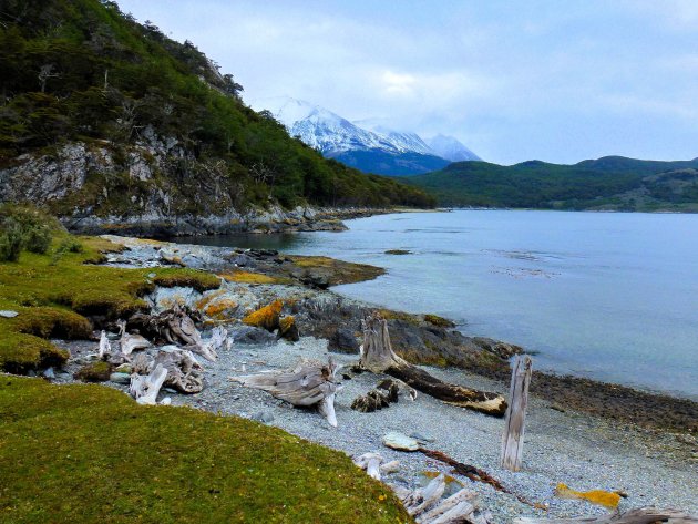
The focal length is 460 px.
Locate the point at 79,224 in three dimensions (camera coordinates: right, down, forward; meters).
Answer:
(-40.90, -5.71, 69.06)

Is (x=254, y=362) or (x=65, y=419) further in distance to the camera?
(x=254, y=362)

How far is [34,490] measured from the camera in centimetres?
612

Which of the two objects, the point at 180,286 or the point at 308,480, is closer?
the point at 308,480

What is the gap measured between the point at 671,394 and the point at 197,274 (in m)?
25.3

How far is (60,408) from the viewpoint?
8.70 metres

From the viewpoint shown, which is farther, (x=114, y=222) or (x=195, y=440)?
(x=114, y=222)

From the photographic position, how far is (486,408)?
54.6ft

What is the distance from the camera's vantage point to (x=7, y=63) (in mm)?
74188

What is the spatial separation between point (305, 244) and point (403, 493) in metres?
71.0

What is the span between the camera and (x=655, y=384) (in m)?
23.1

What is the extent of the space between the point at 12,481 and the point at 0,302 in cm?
1114

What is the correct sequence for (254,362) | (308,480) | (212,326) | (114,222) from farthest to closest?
1. (114,222)
2. (212,326)
3. (254,362)
4. (308,480)

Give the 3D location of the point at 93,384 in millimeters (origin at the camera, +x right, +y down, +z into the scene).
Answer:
(-5728, 2759, 10219)

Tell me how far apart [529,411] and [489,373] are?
4.84 m

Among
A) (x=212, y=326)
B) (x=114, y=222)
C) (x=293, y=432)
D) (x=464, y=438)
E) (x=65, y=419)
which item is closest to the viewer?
(x=65, y=419)

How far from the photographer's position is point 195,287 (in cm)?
2517

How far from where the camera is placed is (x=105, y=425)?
808 centimetres

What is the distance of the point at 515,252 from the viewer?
7812 cm

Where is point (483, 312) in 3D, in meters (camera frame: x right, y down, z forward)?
(10.68, 4.04, 36.16)

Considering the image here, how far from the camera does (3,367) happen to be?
10.9 meters

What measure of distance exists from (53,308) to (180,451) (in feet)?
37.6

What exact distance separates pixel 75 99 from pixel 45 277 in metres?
73.6
